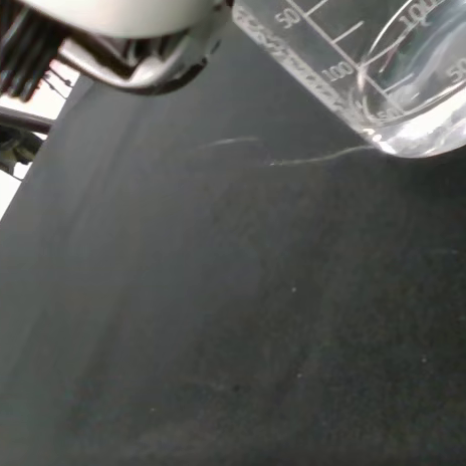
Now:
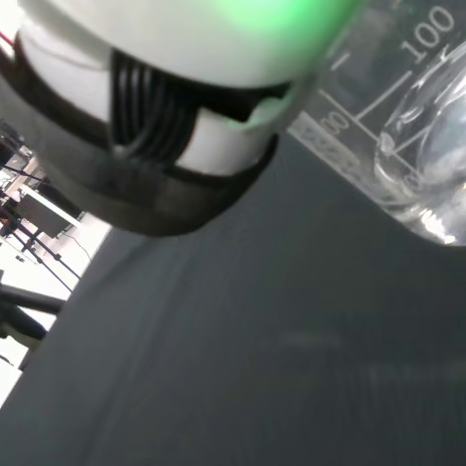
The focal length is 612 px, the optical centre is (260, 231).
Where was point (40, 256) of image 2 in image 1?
[55, 82]
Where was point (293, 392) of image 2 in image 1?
[215, 190]
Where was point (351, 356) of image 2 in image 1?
[261, 156]
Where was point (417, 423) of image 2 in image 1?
[295, 208]
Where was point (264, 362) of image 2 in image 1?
[198, 166]
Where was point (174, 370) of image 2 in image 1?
[132, 178]
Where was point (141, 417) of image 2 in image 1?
[104, 219]
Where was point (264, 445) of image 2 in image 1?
[188, 235]
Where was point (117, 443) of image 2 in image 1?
[85, 242]
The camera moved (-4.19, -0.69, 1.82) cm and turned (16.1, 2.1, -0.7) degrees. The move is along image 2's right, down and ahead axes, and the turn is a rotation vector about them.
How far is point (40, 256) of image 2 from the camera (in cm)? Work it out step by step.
Same point in image 1: (55, 82)
Lens distortion: small
Corrected for the turn = (55, 82) rotated by (-16.1, -2.1, 0.7) degrees = (37, 254)
Shift in x = 37 - 40 = -3 px, too small to triangulate
Depth by eye ≈ 565.7 cm
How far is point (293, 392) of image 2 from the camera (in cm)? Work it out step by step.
Same point in image 1: (215, 190)
Lens distortion: small
Corrected for the turn = (215, 190) rotated by (-16.1, -2.1, 0.7) degrees = (190, 364)
Shift in x = 190 - 293 = -103 px
Pixels from centre = 190 - 260 = -70 px
Depth = (focal length · move right - pixels from centre · move ahead) / shift = (612 · (-4.19) - (-70) · 1.82) / (-103) = (-2564.28 - (-127.4)) / (-103) = -2436.88 / (-103) = 23.7 cm
